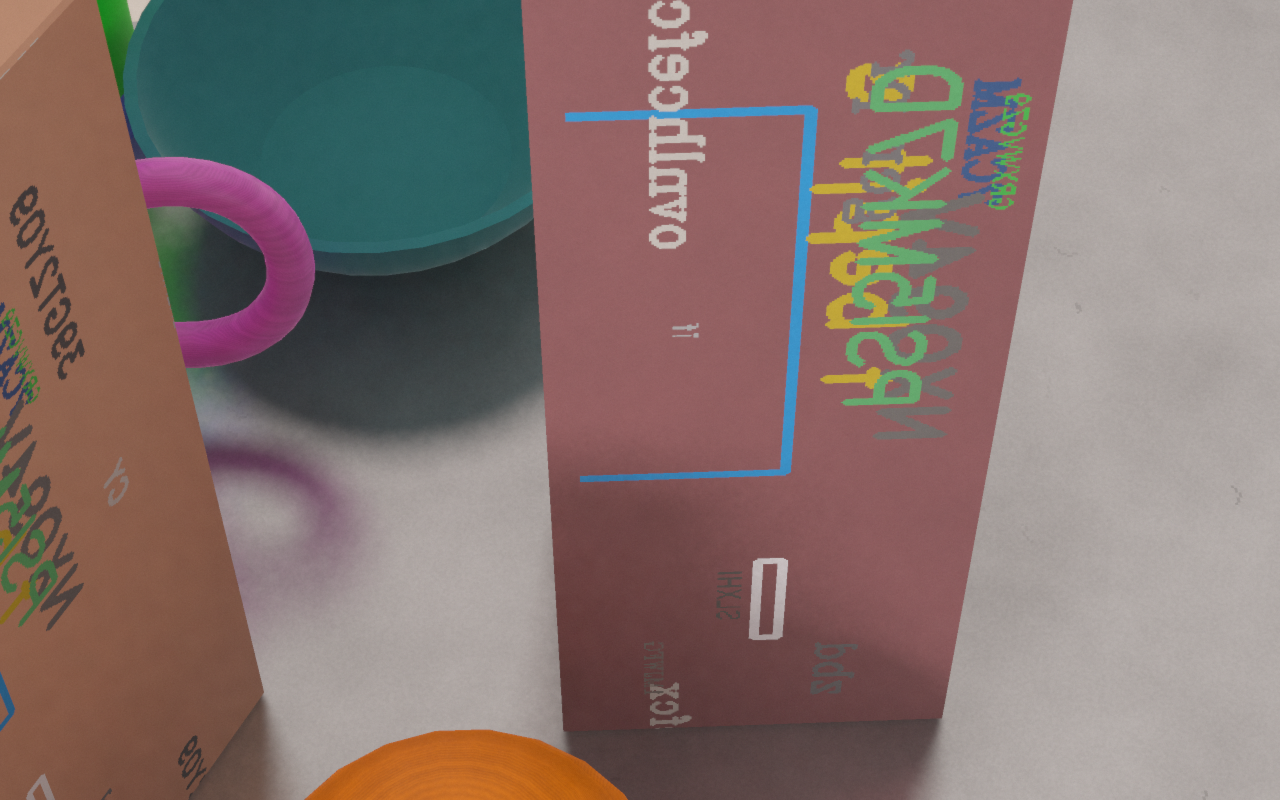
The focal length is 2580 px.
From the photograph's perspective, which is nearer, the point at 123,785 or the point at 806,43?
the point at 806,43

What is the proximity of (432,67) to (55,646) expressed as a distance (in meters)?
0.231

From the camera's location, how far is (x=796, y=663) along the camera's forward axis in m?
0.502

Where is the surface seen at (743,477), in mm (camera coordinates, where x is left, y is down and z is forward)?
(-18, 14, 450)

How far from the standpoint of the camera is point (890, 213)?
394mm

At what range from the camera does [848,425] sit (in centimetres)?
43.9

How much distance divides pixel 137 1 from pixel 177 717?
131.5cm

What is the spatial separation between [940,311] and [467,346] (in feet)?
0.614

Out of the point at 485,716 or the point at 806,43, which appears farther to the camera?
the point at 485,716

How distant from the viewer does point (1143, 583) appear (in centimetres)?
54.2

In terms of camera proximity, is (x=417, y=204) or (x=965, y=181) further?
(x=417, y=204)

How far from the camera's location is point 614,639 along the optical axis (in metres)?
0.493

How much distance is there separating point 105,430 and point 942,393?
0.139 m

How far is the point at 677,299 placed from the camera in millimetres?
409

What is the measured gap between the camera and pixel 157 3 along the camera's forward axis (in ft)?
1.946

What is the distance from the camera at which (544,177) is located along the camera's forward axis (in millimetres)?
385

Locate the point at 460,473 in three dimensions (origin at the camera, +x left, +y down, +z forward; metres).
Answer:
(0.039, 0.016, 0.559)

